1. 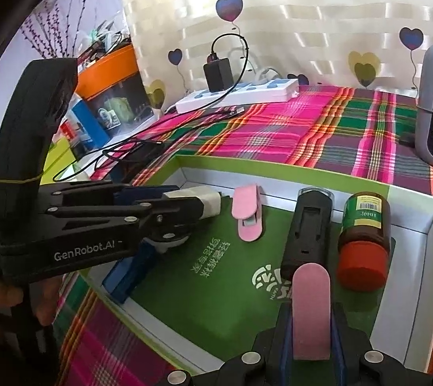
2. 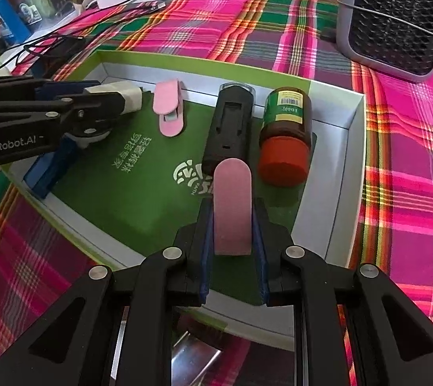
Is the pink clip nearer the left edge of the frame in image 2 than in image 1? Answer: Yes.
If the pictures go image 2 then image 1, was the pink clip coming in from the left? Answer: Yes.
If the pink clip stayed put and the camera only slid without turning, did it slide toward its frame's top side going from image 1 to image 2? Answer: No.
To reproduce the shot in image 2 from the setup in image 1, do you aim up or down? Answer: Down.
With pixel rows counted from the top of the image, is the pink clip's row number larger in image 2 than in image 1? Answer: No.
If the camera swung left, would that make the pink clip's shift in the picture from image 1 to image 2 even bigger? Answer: No.
